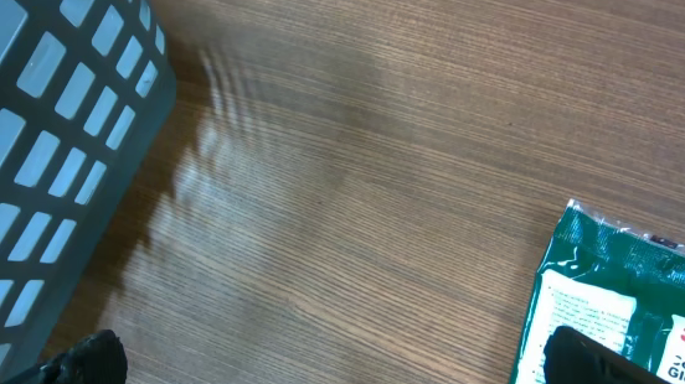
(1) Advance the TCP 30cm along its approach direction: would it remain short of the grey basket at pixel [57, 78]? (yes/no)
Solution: No
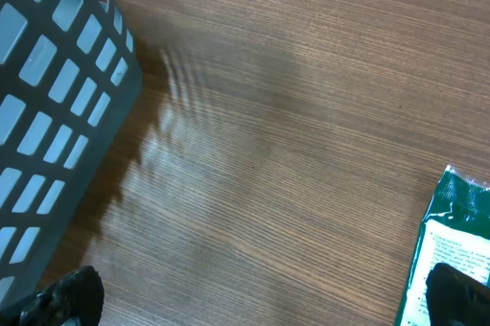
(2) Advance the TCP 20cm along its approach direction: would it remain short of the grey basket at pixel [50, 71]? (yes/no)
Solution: No
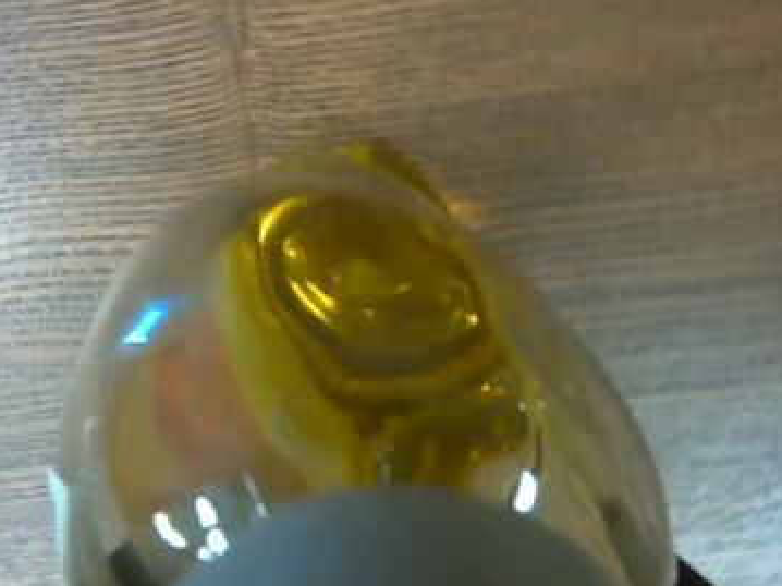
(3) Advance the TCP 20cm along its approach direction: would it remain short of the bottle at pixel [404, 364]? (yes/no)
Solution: No
